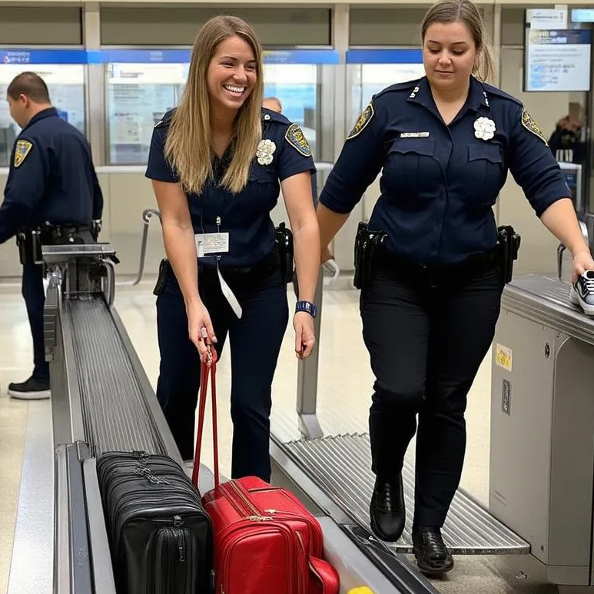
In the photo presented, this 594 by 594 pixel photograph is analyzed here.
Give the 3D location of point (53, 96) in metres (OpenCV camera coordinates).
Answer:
(-2.25, -1.85, 11.04)

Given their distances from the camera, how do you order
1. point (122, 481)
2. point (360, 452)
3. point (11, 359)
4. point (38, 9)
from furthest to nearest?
point (38, 9)
point (11, 359)
point (360, 452)
point (122, 481)

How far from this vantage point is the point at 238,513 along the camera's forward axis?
2.34m

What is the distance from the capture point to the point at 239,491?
249cm

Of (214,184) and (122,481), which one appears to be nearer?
(122,481)

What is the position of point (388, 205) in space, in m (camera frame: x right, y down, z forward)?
(0.26, -0.26, 3.35)

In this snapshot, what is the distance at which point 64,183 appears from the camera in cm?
624

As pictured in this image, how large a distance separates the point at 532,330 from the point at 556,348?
19 centimetres

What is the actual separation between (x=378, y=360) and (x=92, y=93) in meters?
8.28

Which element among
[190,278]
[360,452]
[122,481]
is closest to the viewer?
[122,481]

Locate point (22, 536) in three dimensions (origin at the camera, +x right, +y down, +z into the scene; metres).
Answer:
(-0.97, 0.85, 4.20)

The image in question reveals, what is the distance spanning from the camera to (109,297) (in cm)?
536

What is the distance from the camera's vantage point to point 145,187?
11.2 meters

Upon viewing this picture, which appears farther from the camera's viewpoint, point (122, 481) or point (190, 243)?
point (190, 243)

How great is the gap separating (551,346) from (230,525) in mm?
1504

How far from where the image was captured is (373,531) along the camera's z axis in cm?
363

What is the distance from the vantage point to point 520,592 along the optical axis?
3733 mm

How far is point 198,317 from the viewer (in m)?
3.11

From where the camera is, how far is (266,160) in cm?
331

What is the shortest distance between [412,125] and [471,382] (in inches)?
29.7

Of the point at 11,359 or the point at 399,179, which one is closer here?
the point at 399,179

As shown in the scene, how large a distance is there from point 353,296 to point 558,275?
6.42m

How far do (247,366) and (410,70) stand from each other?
8556 millimetres
